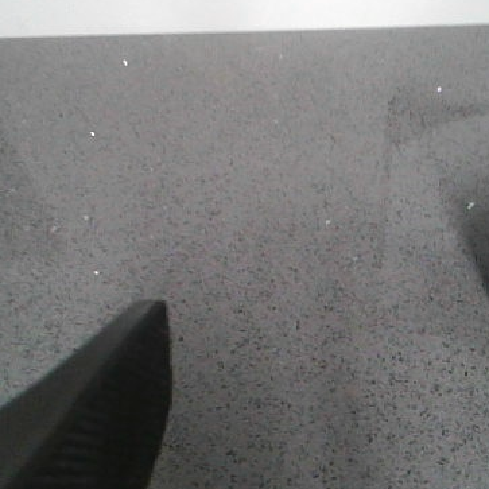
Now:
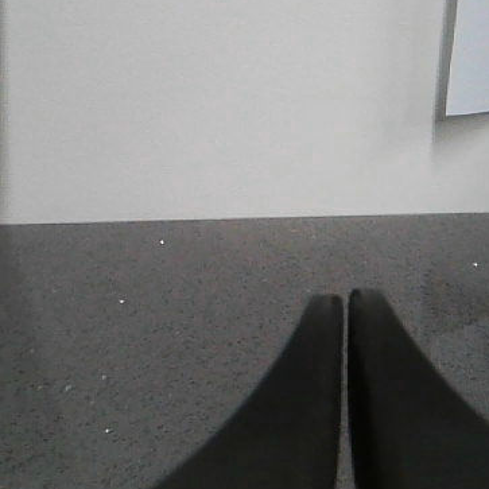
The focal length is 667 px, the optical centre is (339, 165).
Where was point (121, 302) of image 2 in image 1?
[92, 134]
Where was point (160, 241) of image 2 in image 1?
[124, 62]
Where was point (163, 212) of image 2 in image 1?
[124, 24]
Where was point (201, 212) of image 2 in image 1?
[164, 24]
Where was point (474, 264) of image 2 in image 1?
[438, 89]
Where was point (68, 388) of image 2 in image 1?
[53, 230]
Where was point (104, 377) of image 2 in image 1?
[86, 218]
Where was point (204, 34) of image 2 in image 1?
out of view
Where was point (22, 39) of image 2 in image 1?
out of view
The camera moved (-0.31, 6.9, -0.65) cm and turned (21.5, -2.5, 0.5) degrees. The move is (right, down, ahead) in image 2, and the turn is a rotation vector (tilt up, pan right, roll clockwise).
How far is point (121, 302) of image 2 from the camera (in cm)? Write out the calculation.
Same point in image 1: (92, 134)
Lens distortion: small
Without the rotation = (92, 134) rotated by (-21.5, 2.5, -0.5) degrees = (113, 393)
Shift in y = 393 − 302 = 91 px
Pixels from centre = 393 − 165 = 228 px
Depth = (focal length × move down − pixels from centre × move ahead) ÷ shift = (667 × 6.9 − 228 × (-0.65)) ÷ 91 = (4602.3 − (-148.2)) ÷ 91 = 4750.5 ÷ 91 = 52.2 cm
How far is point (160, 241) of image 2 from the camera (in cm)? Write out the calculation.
Same point in image 1: (124, 62)
Lens distortion: small
Without the rotation = (124, 62) rotated by (-21.5, 2.5, -0.5) degrees = (154, 317)
Shift in y = 317 − 241 = 76 px
Pixels from centre = 317 − 165 = 152 px
Depth = (focal length × move down − pixels from centre × move ahead) ÷ shift = (667 × 6.9 − 152 × (-0.65)) ÷ 76 = (4602.3 − (-98.8)) ÷ 76 = 4701.1 ÷ 76 = 61.9 cm
